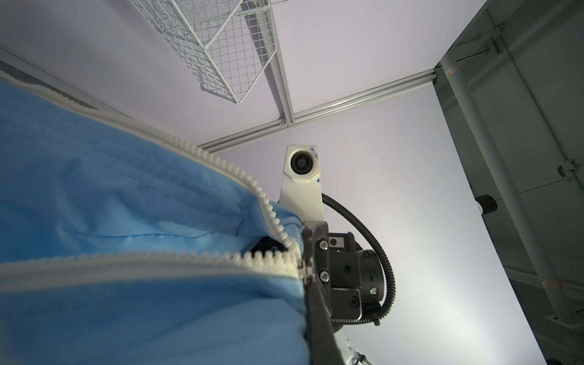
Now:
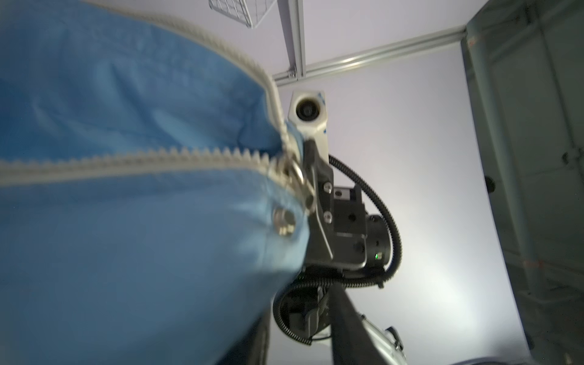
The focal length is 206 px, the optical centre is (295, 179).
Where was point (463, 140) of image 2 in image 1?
[449, 169]
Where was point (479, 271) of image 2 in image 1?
[488, 300]
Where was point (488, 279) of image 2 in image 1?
[500, 309]
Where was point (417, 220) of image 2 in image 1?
[417, 250]
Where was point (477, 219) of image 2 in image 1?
[477, 245]
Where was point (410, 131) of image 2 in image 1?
[397, 164]
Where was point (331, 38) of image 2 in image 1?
[314, 90]
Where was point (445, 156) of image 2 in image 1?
[434, 185]
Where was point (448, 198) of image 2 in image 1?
[444, 226]
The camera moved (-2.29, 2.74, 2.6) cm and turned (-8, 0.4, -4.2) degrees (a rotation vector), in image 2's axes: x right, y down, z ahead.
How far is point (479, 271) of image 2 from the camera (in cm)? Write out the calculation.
Same point in image 1: (488, 300)
Lens distortion: small, but non-square pixels can throw off triangulation
Depth ≈ 68.9 cm
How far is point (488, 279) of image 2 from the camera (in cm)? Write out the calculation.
Same point in image 1: (500, 309)
Lens distortion: small, but non-square pixels can throw off triangulation
Depth ≈ 68.7 cm
